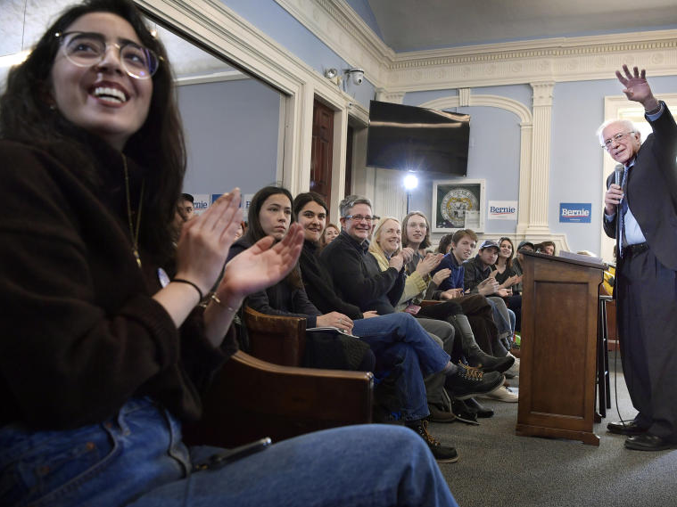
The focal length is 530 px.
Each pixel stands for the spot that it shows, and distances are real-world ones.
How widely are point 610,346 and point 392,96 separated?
4.40 meters

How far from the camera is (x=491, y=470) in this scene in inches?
76.2

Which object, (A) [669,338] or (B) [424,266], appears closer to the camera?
(A) [669,338]

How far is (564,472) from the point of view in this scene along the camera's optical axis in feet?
6.30

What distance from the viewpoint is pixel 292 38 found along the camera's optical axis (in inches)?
192

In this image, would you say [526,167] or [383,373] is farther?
[526,167]

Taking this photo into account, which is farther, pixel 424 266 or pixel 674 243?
pixel 424 266

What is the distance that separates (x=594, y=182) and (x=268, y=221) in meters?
5.29

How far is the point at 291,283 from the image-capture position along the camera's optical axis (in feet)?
7.26

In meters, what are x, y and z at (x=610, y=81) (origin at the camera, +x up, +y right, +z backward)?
(2.07, 3.27, -6.26)

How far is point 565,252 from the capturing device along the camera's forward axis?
2.48m

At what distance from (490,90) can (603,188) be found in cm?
190

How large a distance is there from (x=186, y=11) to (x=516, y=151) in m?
4.46

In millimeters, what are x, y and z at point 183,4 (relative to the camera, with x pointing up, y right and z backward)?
(1648, -1020, -3579)

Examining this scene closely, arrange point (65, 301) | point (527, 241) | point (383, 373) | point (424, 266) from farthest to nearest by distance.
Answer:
point (527, 241)
point (424, 266)
point (383, 373)
point (65, 301)

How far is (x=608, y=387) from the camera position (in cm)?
284

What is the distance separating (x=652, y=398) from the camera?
2.31 metres

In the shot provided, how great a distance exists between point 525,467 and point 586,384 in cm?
57

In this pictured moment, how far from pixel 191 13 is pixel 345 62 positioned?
2.61m

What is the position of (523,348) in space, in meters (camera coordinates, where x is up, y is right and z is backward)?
(-0.45, 0.86, -2.43)

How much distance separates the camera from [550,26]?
6.33m

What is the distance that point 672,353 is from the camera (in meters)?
2.26

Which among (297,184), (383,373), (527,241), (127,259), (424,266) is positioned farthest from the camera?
(527,241)
